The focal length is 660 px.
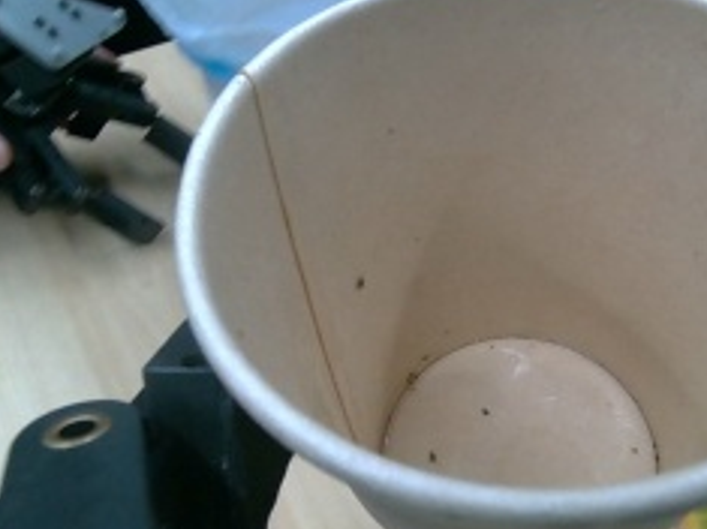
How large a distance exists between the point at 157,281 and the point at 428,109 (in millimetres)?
329

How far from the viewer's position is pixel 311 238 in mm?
95

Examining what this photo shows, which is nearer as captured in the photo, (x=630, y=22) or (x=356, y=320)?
(x=630, y=22)

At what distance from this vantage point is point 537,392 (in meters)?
0.15

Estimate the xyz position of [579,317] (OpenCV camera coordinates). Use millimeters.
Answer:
(53, 12, 147)

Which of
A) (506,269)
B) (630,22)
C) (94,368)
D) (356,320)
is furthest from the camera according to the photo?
(94,368)

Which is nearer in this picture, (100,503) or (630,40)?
(100,503)

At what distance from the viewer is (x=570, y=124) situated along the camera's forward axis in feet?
0.33

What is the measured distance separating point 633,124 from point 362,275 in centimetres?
5.1

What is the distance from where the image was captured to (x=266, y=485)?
8.2cm

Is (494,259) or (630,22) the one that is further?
(494,259)

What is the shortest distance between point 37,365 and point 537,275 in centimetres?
30.8

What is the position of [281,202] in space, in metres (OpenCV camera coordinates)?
(-0.009, -0.008, 0.087)

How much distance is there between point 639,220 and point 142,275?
0.34 metres

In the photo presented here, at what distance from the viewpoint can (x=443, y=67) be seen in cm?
9.3

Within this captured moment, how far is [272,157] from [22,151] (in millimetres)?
349

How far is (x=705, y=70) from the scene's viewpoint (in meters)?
0.08

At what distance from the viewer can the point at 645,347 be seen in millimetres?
129

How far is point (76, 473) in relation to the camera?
0.07 m

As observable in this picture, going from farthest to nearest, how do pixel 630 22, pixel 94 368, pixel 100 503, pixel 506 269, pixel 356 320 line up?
1. pixel 94 368
2. pixel 506 269
3. pixel 356 320
4. pixel 630 22
5. pixel 100 503

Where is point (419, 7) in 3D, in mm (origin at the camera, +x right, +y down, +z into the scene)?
(9, -35, 87)

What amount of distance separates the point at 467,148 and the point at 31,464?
0.07 metres

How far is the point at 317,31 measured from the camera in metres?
0.08
